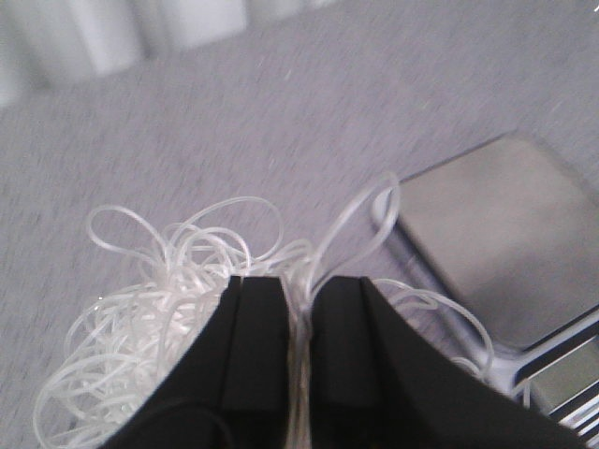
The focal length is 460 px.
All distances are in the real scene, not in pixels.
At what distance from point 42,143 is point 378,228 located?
0.338 m

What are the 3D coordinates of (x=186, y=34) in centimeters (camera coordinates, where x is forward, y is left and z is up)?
(53.5, 13.2, 19.7)

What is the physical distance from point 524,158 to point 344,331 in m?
0.329

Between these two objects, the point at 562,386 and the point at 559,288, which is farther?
the point at 559,288

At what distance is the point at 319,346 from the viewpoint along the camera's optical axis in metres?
0.090

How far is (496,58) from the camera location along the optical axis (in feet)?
1.671

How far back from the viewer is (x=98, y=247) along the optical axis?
379mm

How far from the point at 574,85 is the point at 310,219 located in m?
0.319

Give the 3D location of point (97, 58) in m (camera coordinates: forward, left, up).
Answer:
(0.500, 0.219, 0.157)

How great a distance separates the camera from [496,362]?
11.28 inches

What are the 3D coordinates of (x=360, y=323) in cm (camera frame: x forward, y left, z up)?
(9.7, -1.3, -2.5)

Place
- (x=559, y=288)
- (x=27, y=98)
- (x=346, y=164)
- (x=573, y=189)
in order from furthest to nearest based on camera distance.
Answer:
(x=27, y=98) → (x=346, y=164) → (x=573, y=189) → (x=559, y=288)

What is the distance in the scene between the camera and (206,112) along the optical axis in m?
0.474

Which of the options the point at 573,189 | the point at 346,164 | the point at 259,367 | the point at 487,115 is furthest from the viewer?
the point at 487,115

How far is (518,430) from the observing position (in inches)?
2.41

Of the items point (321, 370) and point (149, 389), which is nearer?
point (321, 370)

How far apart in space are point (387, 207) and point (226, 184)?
5.81 inches

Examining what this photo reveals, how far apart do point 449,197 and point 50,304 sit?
312 mm

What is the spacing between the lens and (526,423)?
0.207ft

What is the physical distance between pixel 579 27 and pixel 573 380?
43.6 cm

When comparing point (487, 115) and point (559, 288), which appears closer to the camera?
point (559, 288)

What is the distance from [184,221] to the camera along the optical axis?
0.391 metres

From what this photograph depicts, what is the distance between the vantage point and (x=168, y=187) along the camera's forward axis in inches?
16.34
